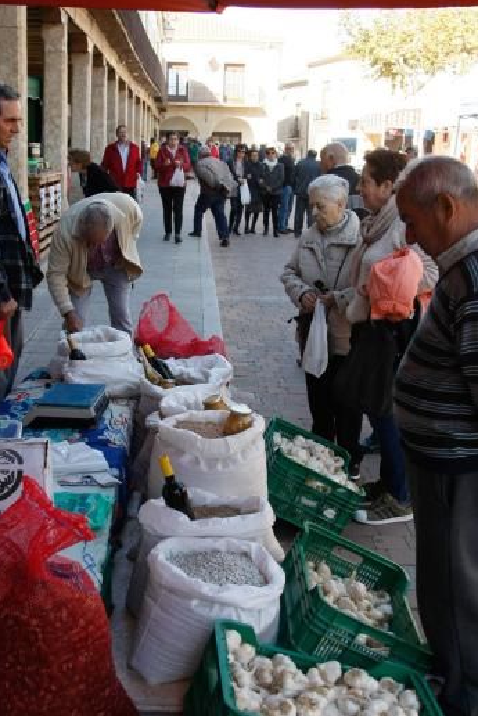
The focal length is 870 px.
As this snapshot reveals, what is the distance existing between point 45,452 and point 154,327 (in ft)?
9.06

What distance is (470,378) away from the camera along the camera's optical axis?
2.61m

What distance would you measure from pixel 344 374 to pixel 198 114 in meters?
70.6

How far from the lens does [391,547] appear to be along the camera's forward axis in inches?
181

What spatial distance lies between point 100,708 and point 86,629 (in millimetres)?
283

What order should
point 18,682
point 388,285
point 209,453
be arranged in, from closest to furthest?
point 18,682 → point 209,453 → point 388,285

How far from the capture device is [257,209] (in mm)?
20337

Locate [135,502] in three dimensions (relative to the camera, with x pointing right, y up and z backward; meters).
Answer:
(-0.51, -0.71, -4.23)

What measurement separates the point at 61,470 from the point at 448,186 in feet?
6.43

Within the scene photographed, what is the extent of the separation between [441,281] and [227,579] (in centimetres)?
120

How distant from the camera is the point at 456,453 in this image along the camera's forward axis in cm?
273

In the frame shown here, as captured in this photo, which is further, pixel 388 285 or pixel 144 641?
pixel 388 285

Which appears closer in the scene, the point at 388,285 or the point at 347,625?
the point at 347,625

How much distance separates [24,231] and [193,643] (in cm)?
244

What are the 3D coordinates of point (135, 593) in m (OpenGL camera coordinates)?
(-0.39, -0.89, -3.22)

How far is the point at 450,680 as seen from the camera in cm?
290

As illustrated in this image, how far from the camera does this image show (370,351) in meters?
4.62

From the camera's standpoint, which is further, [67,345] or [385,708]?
[67,345]

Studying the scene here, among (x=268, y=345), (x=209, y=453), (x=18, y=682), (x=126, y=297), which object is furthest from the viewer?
(x=268, y=345)

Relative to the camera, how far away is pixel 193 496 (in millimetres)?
3439

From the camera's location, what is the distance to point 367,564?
3.66 m

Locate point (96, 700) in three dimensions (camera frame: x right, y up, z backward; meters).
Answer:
(-0.42, -1.02, -2.52)

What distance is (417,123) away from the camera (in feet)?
110
